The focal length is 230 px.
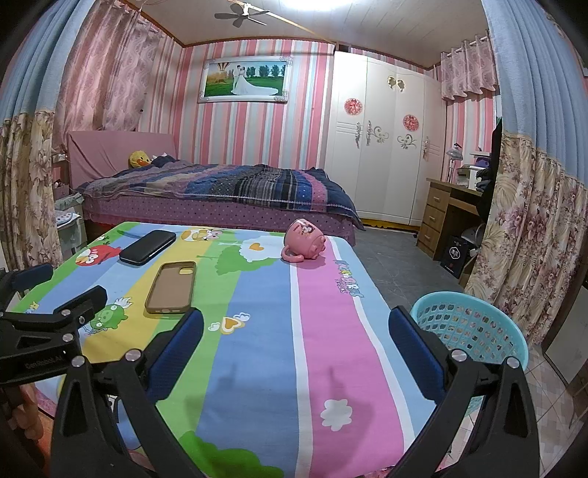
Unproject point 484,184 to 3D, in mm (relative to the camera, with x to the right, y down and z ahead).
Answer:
(1408, -419, 1197)

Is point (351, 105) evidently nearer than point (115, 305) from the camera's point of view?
No

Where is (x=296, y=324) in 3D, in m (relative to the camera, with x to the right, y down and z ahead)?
(0.003, 0.118, 0.308)

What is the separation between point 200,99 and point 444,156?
3.528 metres

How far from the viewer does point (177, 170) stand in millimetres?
2065

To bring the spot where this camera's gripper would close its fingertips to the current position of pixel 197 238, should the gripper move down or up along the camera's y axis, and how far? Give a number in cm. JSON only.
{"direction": "up", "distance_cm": 4.5}

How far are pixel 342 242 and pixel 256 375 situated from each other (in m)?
0.464

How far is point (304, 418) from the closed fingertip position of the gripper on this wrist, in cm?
14.5

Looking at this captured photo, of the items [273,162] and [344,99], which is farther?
[273,162]

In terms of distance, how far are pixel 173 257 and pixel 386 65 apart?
119.60 inches

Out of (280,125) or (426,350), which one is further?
(280,125)

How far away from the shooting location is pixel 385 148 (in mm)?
2379

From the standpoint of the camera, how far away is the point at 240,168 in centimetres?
227.7

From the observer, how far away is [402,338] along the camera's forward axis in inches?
3.53

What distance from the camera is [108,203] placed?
1.206 metres

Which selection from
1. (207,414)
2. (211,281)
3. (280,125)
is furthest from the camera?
(280,125)

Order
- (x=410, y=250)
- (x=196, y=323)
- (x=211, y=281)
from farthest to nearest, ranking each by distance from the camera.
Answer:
1. (x=410, y=250)
2. (x=211, y=281)
3. (x=196, y=323)

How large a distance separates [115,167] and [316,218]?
2.109 metres

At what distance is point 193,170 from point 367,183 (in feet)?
6.464

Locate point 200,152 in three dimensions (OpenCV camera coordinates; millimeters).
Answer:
(-1407, -1316, 2980)

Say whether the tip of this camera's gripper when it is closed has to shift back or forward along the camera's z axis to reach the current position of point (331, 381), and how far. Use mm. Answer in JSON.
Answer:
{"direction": "forward", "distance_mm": 88}

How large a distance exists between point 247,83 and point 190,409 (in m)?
3.489

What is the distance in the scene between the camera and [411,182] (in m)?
2.498

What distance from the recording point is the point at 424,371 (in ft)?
0.220

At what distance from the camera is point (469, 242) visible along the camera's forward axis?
4.997ft

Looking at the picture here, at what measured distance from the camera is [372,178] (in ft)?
8.229

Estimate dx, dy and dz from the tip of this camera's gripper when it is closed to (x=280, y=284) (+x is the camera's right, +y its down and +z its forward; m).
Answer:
(-0.026, 0.040, 0.269)
